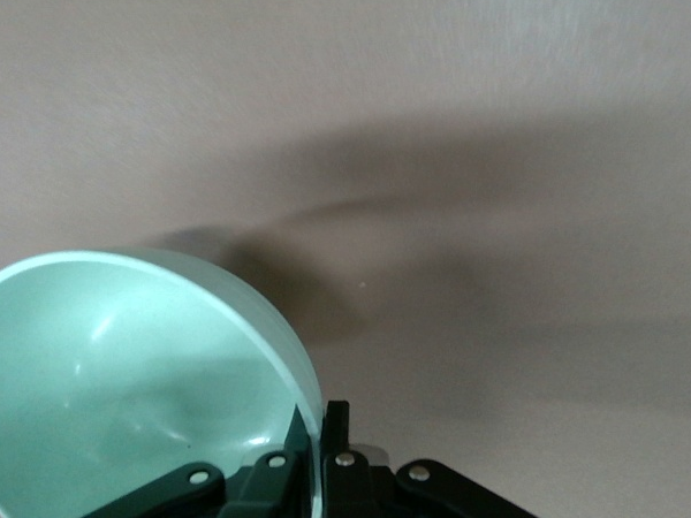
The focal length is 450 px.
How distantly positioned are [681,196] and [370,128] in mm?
101

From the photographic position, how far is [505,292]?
16.4 cm

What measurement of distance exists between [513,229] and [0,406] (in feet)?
0.642

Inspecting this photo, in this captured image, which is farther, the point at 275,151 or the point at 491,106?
the point at 275,151

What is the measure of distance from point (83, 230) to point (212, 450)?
0.406 ft

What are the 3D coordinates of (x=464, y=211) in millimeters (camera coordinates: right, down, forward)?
(42, -17, 158)

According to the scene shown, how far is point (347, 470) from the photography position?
0.368 ft

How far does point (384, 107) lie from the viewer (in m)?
0.154

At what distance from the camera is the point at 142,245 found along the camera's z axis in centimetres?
21.2

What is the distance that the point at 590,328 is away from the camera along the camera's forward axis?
6.23 inches

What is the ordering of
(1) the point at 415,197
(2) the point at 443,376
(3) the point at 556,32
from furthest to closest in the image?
1. (2) the point at 443,376
2. (1) the point at 415,197
3. (3) the point at 556,32

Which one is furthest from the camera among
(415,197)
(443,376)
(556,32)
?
(443,376)

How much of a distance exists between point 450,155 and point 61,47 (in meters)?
0.166

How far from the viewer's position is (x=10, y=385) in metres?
0.165

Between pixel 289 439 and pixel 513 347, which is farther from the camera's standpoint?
pixel 513 347

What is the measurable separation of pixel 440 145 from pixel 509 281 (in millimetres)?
55

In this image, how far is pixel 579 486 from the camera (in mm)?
181

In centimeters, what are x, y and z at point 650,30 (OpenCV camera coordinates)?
(8.5, -6.4, 12.3)

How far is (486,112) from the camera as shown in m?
0.144

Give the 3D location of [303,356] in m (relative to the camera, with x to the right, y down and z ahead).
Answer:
(-0.014, 0.034, 0.154)

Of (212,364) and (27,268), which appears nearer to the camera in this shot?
(27,268)

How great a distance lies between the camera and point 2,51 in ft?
0.640

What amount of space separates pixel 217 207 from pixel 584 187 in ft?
0.461
